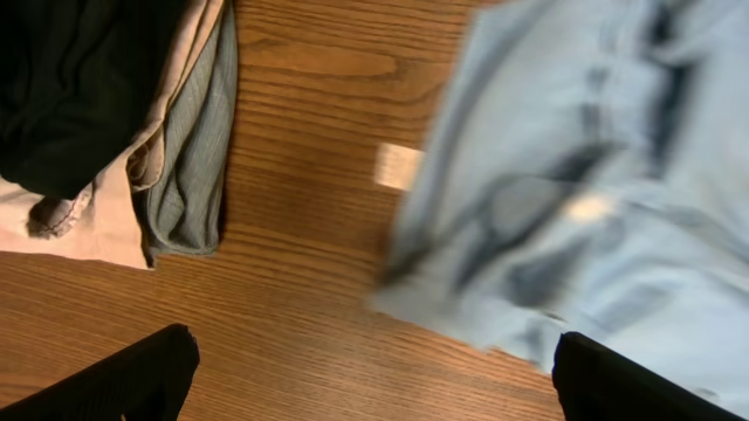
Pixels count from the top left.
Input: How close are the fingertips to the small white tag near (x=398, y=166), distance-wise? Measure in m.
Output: Approx. 0.159 m
